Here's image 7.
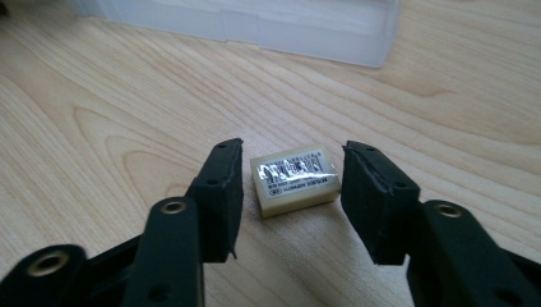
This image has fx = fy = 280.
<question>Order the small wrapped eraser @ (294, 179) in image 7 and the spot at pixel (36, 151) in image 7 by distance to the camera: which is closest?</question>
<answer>small wrapped eraser @ (294, 179) in image 7</answer>
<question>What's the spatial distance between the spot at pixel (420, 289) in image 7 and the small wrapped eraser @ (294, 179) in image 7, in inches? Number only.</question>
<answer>2.2</answer>
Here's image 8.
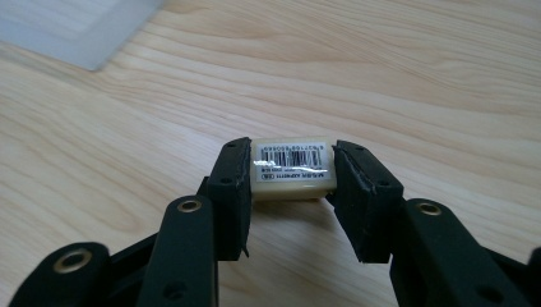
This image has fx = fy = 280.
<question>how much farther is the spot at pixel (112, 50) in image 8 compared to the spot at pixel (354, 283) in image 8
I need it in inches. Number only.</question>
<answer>2.0</answer>
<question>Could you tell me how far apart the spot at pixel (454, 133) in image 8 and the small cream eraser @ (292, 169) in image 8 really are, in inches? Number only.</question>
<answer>3.8</answer>
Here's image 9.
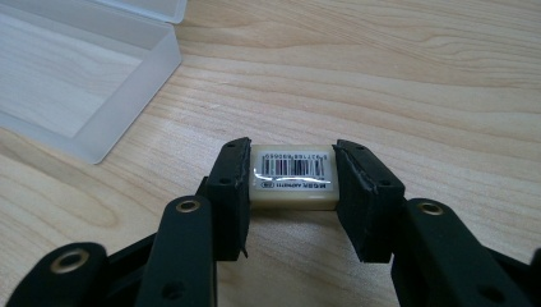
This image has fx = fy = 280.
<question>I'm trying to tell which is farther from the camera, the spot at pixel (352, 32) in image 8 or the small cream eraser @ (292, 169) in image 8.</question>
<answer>spot at pixel (352, 32) in image 8</answer>
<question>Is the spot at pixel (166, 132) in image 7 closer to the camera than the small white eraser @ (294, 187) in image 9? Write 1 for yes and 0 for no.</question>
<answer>0</answer>
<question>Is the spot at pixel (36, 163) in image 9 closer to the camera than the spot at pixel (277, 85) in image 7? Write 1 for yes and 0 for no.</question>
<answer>1</answer>
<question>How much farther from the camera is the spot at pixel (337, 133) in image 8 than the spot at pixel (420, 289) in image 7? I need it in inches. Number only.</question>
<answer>2.8</answer>
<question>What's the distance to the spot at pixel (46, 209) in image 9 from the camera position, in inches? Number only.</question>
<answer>4.2</answer>
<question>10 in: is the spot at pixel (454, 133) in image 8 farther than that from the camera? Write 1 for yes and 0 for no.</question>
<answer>0</answer>
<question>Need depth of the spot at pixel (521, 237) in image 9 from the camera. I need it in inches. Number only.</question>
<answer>4.1</answer>
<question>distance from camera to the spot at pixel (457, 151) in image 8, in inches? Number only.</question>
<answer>5.2</answer>
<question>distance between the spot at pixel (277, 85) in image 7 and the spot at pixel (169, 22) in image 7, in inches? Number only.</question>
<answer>3.3</answer>
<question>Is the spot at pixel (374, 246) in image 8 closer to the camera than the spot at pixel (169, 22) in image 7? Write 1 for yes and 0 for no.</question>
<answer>1</answer>
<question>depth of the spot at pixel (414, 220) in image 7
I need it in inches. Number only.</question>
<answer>2.7</answer>
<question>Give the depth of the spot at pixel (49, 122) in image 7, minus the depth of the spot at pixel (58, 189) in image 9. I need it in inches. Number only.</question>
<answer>1.3</answer>
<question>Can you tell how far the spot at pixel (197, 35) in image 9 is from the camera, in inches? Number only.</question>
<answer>6.1</answer>
